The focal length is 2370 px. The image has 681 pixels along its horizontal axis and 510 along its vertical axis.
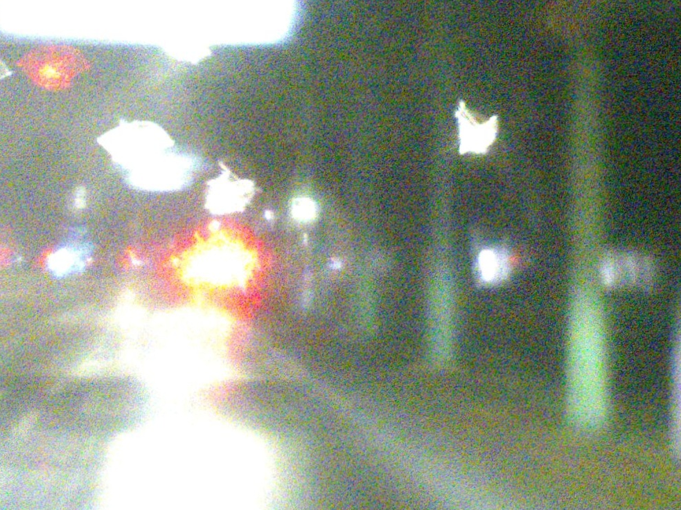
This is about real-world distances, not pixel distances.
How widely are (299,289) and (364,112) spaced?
3.38 meters

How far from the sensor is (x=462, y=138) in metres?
28.2

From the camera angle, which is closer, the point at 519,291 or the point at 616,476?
the point at 616,476

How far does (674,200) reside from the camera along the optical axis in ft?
189

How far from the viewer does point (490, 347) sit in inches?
1102

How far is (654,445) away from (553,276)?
4474 centimetres

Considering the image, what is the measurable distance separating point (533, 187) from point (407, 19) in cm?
2888

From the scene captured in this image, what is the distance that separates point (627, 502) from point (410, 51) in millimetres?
29405

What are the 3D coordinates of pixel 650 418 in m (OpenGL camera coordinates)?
(2.72, -1.43, -21.06)

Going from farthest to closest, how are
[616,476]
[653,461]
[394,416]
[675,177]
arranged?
[675,177], [394,416], [653,461], [616,476]

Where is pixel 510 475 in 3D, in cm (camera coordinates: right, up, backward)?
(107, -139, -1510)

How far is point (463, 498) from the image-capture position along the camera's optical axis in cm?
1494

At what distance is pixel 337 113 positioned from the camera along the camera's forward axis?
49227 mm

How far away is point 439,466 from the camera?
1646 cm

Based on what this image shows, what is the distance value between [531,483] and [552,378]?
41.5 ft

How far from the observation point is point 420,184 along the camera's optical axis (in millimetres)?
42867

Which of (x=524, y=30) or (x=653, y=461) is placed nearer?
(x=653, y=461)

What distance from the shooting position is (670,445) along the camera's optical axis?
60.1ft

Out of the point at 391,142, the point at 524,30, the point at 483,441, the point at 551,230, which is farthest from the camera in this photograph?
the point at 551,230

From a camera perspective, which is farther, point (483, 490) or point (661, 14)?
point (661, 14)

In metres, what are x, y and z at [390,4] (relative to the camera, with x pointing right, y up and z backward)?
(0.79, 3.97, -37.89)

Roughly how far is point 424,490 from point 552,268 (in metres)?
47.2

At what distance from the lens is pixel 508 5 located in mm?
29189
